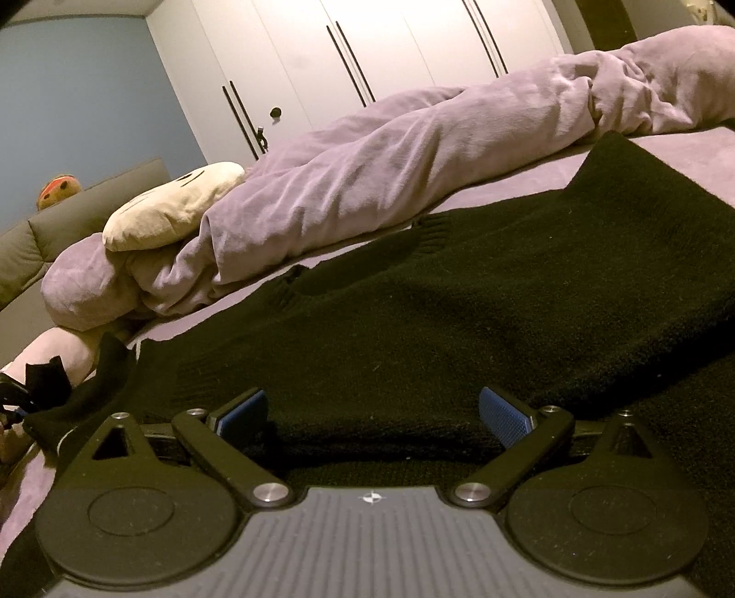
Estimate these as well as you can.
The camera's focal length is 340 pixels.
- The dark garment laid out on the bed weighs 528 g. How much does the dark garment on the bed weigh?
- The dark garment weighs 528 g.
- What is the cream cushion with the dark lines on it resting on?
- The bunched-up lilac blanket
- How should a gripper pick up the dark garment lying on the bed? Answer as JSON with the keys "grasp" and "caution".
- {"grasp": "pinch a fold of the fabric and lift slowly", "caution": "avoid snagging or stretching the fabric"}
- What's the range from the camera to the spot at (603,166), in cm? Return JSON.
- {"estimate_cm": 19.7}
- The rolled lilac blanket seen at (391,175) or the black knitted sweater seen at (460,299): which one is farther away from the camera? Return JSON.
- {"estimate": "rolled lilac blanket"}
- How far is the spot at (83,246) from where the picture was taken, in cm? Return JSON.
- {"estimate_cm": 52.9}
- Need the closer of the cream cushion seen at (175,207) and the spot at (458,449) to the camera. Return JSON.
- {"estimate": "spot at (458,449)"}
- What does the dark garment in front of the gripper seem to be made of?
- It seems to be made of a soft knitted fabric, perhaps wool.
